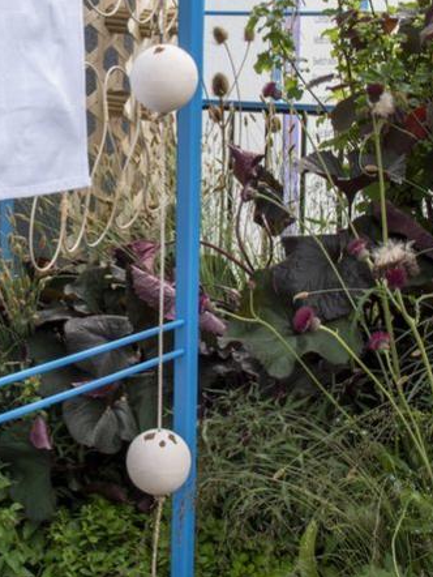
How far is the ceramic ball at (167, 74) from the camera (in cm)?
240.8
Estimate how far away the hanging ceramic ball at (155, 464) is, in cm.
244.7
